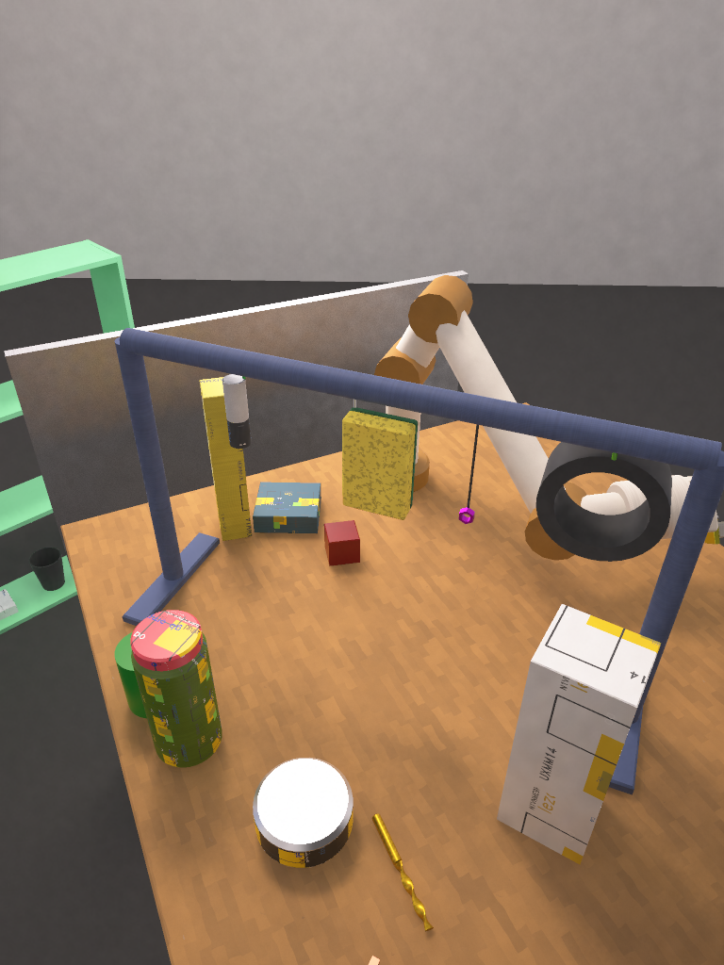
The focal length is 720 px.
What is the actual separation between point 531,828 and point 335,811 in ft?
0.551

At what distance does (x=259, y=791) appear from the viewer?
2.031 ft

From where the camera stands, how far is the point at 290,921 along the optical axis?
0.568m

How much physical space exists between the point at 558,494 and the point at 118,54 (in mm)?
3659

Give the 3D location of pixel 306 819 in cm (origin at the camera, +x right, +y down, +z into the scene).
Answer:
(-4.6, 27.9, 59.9)

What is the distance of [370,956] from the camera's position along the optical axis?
0.548 meters

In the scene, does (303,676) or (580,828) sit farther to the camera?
(303,676)

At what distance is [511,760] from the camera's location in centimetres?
58.2

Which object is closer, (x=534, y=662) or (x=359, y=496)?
(x=534, y=662)

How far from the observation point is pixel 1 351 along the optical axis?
327.2 centimetres

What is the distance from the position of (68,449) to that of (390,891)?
83.9 cm

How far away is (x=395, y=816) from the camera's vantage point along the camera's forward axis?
2.094 ft

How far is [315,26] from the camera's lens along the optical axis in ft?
10.862

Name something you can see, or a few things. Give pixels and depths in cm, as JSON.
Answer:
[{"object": "can", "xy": [303, 812], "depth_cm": 60.4}]

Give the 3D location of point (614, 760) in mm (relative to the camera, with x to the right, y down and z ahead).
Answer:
(181, 199, 519)

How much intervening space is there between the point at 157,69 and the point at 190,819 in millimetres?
3674

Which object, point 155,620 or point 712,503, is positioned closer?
point 712,503

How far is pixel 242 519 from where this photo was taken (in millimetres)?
926
